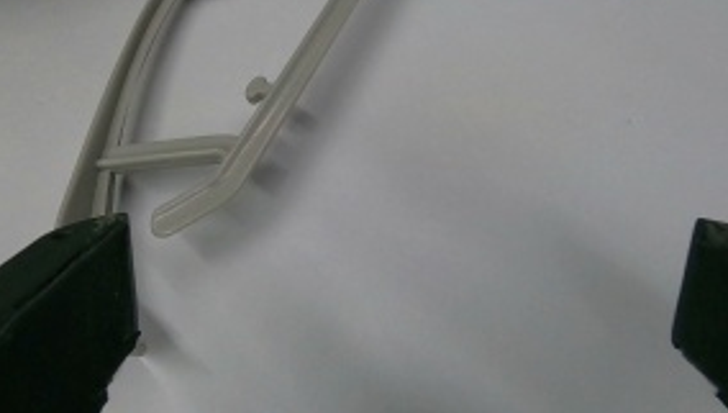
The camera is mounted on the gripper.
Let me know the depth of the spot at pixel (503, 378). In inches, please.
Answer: 5.8 inches.
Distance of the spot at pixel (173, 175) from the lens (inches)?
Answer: Close to 7.7 inches.
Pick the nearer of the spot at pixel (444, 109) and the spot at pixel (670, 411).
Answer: The spot at pixel (670, 411) is closest.
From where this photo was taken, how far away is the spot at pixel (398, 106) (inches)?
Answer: 8.0 inches or so.
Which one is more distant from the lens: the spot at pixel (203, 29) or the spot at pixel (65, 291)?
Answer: That's the spot at pixel (203, 29).
